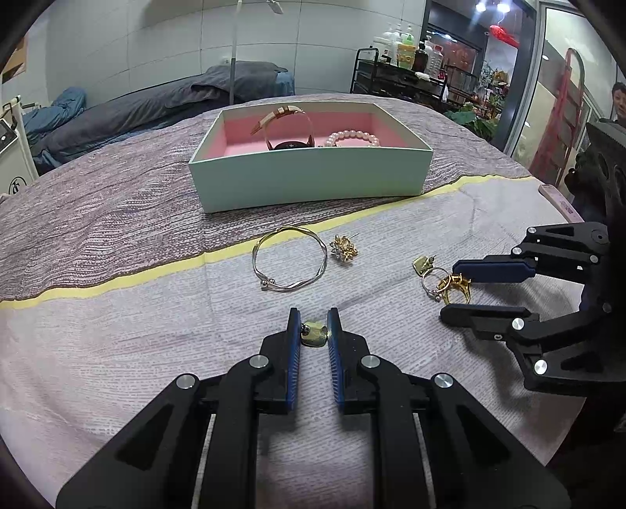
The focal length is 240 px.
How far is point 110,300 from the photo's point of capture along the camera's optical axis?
123 millimetres

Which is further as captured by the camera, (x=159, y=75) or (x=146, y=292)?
(x=159, y=75)

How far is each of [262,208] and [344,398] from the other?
0.514 ft

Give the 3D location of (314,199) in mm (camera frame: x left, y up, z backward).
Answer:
(-2, 43, -194)

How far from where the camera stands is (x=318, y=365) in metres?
0.108

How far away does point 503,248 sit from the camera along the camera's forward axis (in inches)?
6.21

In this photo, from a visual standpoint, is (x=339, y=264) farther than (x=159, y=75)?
No

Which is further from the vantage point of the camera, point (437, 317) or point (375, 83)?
point (375, 83)

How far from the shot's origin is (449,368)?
10.3 centimetres

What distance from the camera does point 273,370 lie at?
3.03 inches

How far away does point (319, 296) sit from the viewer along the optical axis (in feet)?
0.445

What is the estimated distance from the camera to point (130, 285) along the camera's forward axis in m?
0.134

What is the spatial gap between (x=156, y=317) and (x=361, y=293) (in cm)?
12.5

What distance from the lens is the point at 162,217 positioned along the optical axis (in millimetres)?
183

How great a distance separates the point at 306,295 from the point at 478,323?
9.9 centimetres

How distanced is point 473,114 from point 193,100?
100.86 inches

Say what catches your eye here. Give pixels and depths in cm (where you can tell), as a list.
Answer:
- small square brass-coloured earring (315,333): 11.9 cm
- pink-strap watch (290,129): 27.6 cm
- twisted silver-gold bangle (290,259)
- gold flower-cluster earring (344,249): 14.9 cm
- pearl bracelet (352,138)
- pale woven cloth (117,352): 9.9 cm

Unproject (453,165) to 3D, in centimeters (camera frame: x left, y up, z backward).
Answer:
(-17.4, 10.7, -24.5)
